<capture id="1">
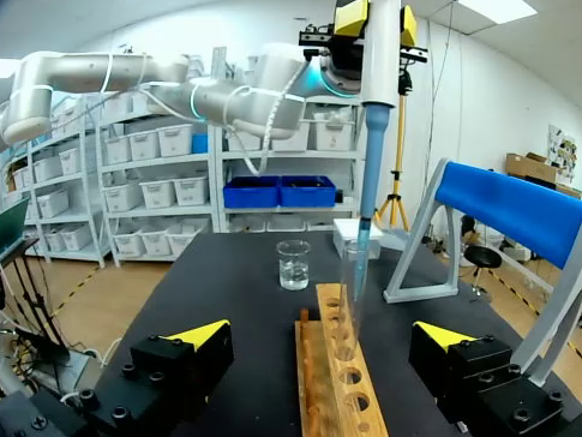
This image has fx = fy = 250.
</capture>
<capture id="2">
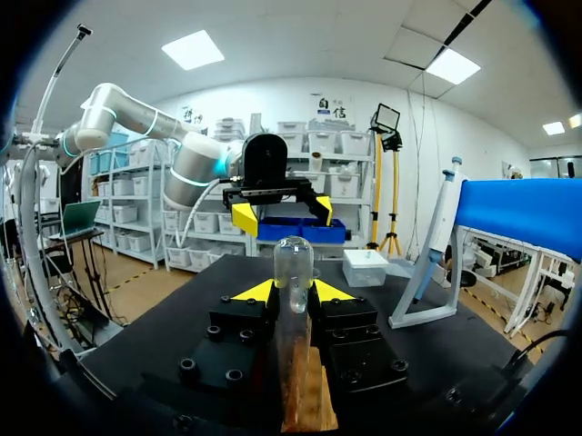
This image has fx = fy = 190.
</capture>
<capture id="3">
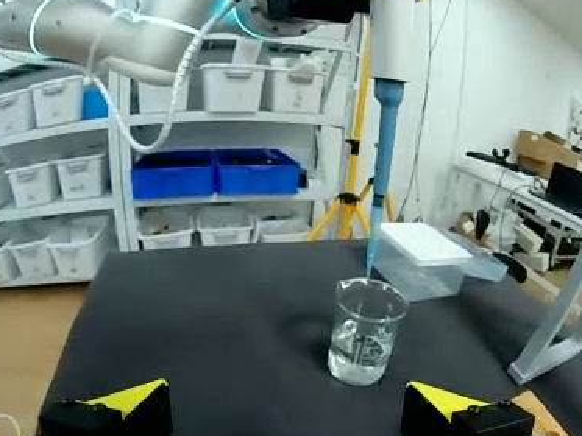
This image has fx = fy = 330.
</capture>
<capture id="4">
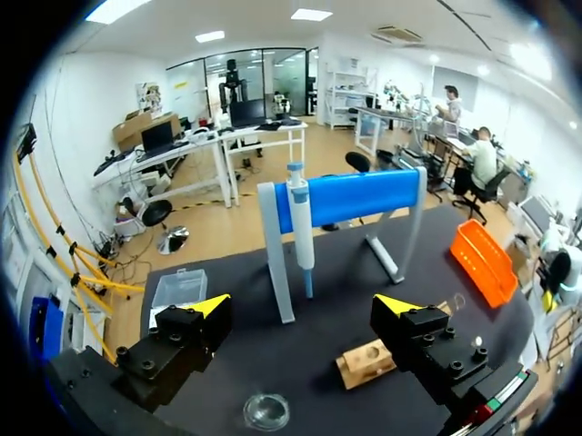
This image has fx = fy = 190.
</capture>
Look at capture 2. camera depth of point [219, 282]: 0.458 m
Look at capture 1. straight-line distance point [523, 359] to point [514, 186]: 0.188 m
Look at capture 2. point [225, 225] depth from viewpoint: 1.920 m
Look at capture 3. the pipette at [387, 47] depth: 0.189 m
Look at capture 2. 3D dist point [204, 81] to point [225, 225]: 2.151 m
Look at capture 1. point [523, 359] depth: 0.128 m
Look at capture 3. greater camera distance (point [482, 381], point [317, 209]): Point [317, 209]
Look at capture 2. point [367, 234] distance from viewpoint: 2.024 m
